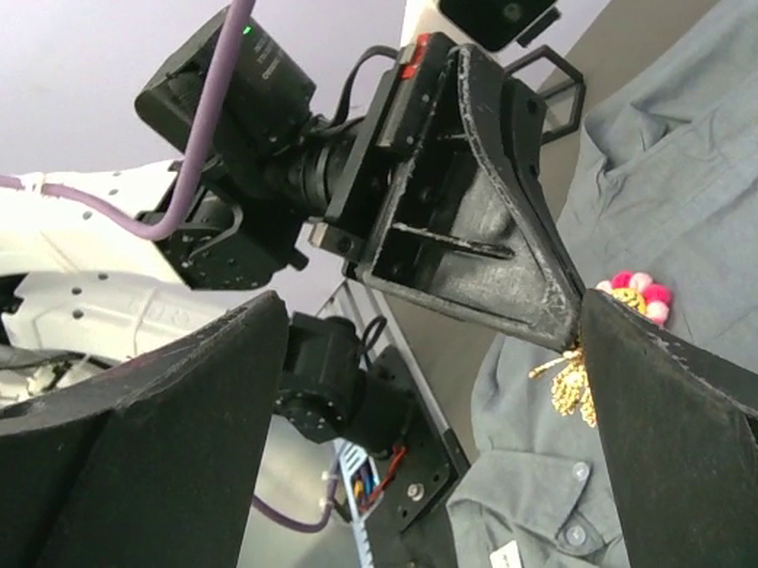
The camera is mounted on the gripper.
Give the along-axis distance from the fingertip plane to the garment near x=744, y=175. Round it.
roughly 8 inches
From the wrist camera view, how far is the brooch from the fingertips? Round it.
roughly 12 inches
left/right distance from the fingertips to the garment
Round it.
right: 9 inches
